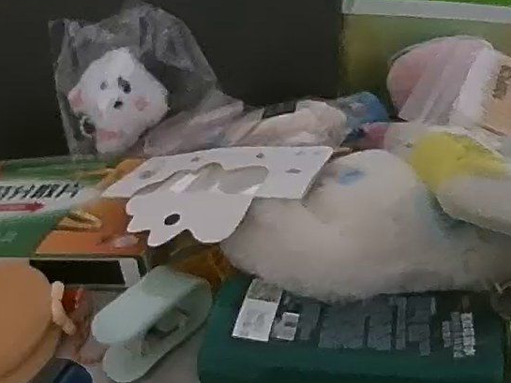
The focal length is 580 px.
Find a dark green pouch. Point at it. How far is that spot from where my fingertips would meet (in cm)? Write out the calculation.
Where the fingertips would meet: pixel (335, 342), depth ≈ 13.1 cm
Dark green pouch: pixel (358, 338), depth ≈ 17.4 cm
Forward = object depth - fingertip depth = 17.4 - 13.1 = 4.3 cm
Right of the fingertips ≈ 0.7 cm
Down from the fingertips ≈ 1.0 cm
Total distance = √(forward² + right² + down²) = √(4.3² + 0.7² + 1.0²) = 4.5 cm
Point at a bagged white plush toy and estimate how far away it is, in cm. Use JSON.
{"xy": [114, 102], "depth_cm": 28.0}
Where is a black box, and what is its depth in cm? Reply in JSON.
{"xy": [263, 32], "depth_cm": 30.8}
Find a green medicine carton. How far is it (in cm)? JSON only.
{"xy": [14, 226], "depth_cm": 23.0}
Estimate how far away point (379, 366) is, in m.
0.165
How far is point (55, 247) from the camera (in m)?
0.218
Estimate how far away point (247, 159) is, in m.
0.224
